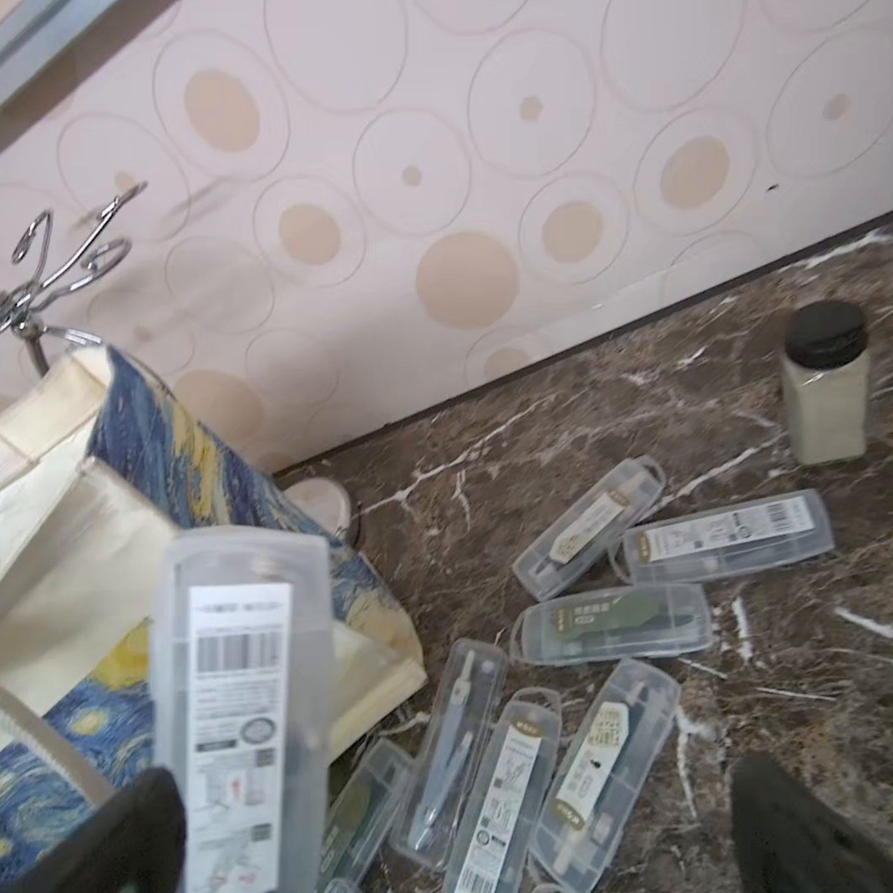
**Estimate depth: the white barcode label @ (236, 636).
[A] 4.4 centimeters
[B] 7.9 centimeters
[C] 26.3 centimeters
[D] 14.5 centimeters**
D

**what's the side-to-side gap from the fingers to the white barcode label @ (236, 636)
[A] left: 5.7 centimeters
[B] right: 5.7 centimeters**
A

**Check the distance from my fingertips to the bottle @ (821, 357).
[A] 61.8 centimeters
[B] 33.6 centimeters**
B

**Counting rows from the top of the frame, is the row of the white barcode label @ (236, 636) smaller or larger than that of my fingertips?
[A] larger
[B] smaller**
B

